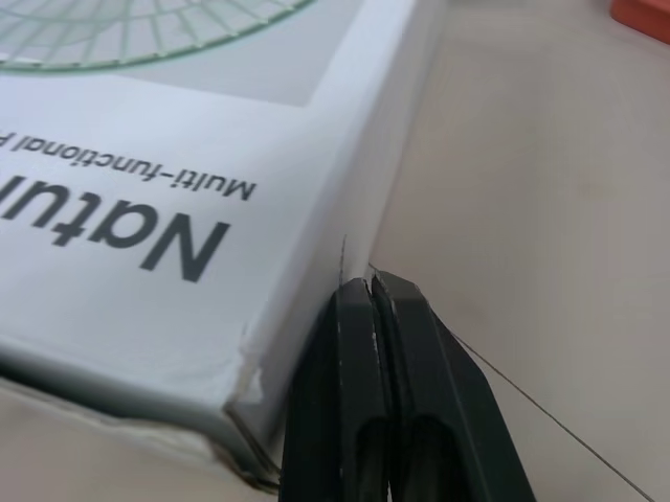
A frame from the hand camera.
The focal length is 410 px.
> Estimate the distance that separates the spot at pixel column 255, row 119 and the spot at pixel column 105, row 168. Use millimetres.
30
> Estimate the distance that separates the spot at pixel column 240, row 220 and the spot at pixel column 53, row 385. Use millimetres.
39
> Estimate the distance that separates the spot at pixel column 341, row 340 and the spot at pixel column 270, row 241. Use millimetres.
20
> I want to know how far the spot at pixel column 255, row 119 is from the camera. Use millimetres.
82
> Estimate the distance from the camera to the spot at pixel column 270, row 241. Use millimetres.
67
> distance camera the spot at pixel column 276, row 415
Use millimetres.
64
